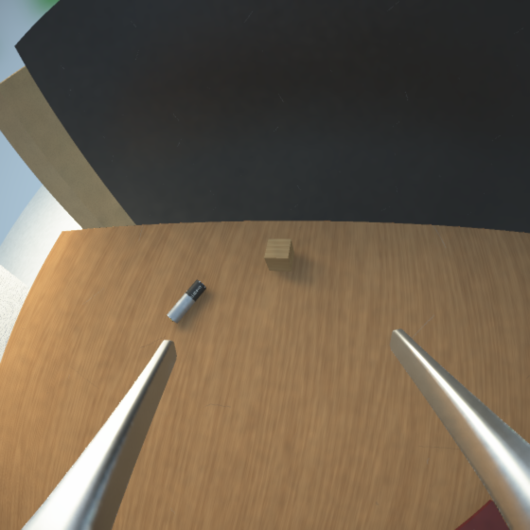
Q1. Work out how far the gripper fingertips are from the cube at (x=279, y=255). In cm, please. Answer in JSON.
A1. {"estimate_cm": 16.3}

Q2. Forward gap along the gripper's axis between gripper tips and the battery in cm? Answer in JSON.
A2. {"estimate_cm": 16.0}

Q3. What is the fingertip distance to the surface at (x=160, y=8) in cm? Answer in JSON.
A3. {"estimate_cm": 42.7}

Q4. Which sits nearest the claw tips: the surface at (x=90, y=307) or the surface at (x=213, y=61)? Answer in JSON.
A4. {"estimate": "surface at (x=90, y=307)"}

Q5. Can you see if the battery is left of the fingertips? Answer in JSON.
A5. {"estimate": true}

